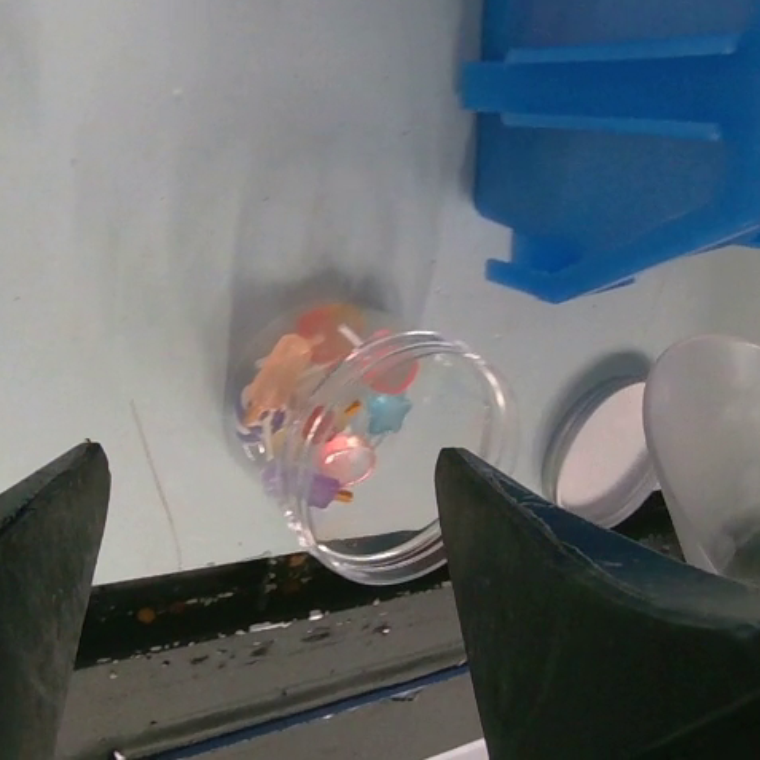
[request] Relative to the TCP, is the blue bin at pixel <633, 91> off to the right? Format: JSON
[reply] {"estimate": true}
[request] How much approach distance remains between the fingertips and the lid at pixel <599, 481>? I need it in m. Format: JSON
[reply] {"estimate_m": 0.107}
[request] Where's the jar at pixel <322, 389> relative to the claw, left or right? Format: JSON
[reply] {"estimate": "right"}
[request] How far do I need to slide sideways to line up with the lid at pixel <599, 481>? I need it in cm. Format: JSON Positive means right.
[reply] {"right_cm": 17.4}
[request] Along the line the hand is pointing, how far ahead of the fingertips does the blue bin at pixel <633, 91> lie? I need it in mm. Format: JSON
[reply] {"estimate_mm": 89}
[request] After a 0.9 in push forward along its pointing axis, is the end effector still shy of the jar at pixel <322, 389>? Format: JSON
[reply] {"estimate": true}
